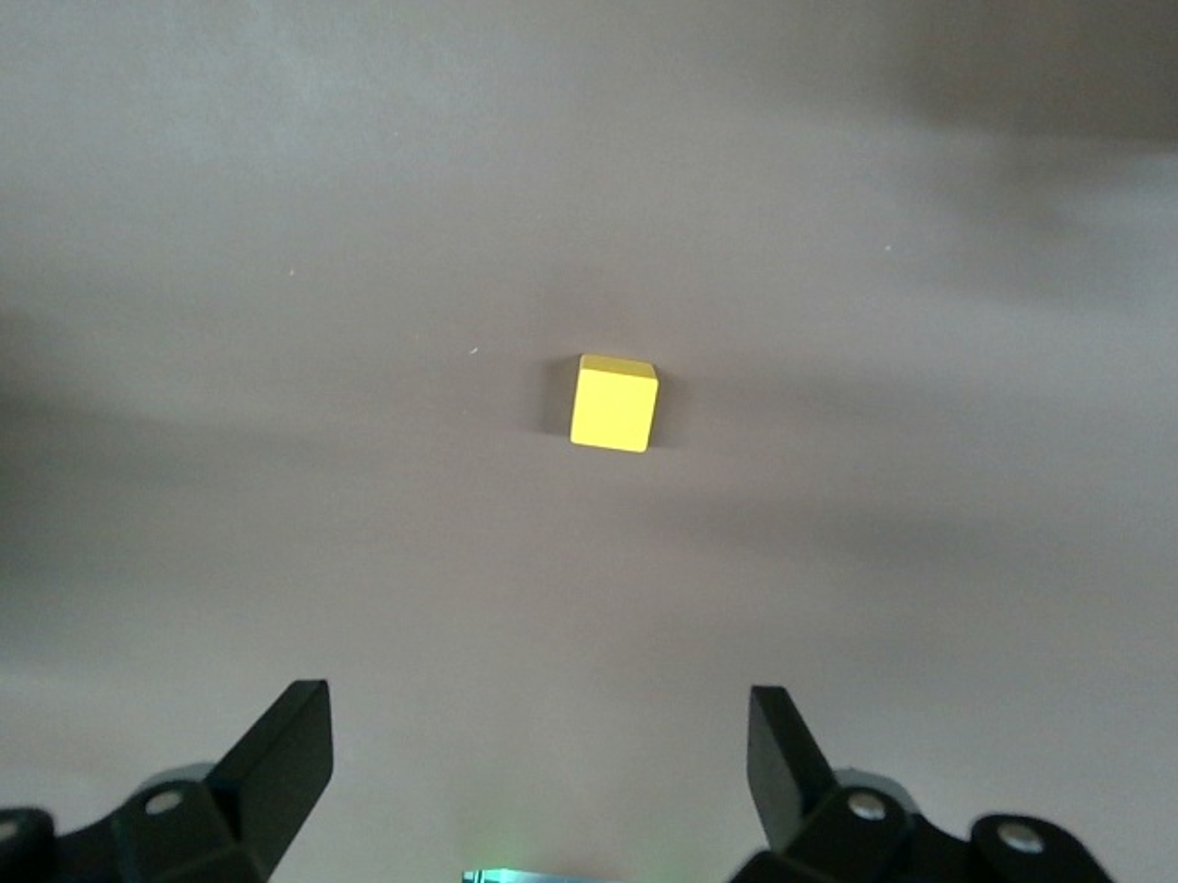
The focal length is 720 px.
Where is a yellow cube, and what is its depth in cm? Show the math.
Location: (615, 387)
Opposite edges: (574, 397), (655, 409)
Apparent span = √((655 - 574)² + (409 - 397)²) = 82 px
True span ≈ 5.2 cm
Distance from the camera = focal length · true span / apparent span = 720 · 5.2 / 82 = 45.7 cm
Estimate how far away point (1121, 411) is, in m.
0.503
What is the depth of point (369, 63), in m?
0.435
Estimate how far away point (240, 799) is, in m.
0.113
